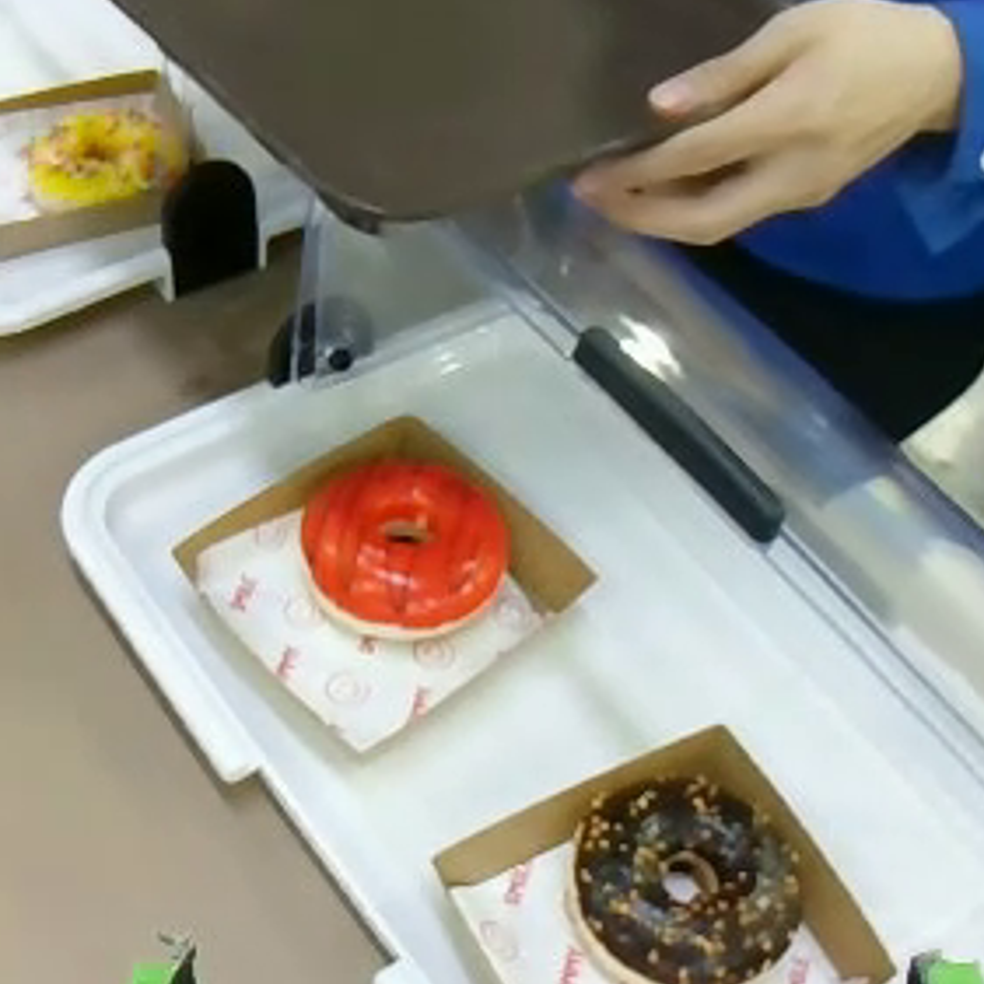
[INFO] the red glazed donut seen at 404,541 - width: 8.8 centimeters
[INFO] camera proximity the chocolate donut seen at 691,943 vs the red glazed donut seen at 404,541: the chocolate donut
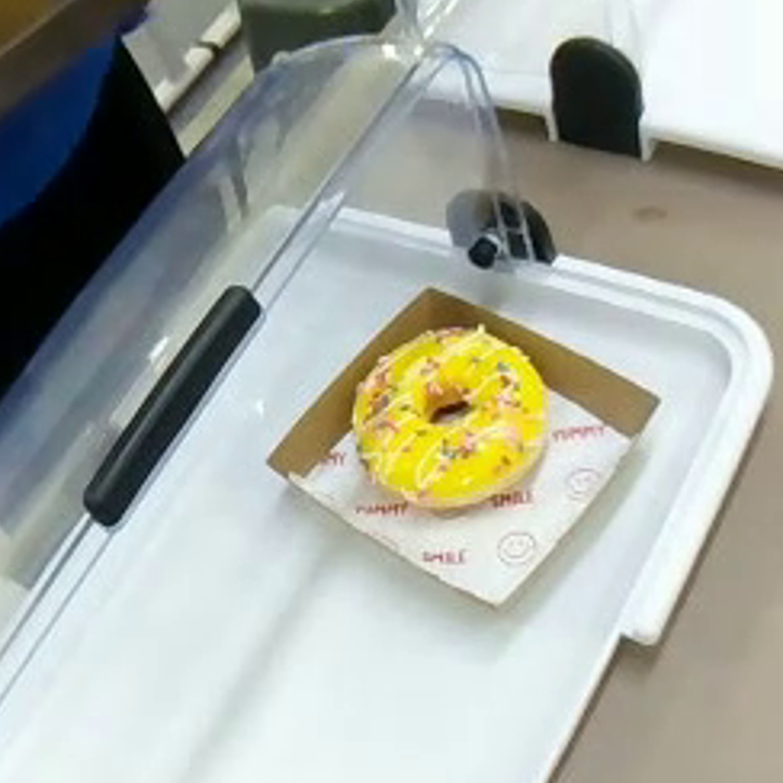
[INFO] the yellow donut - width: 9.3 centimeters
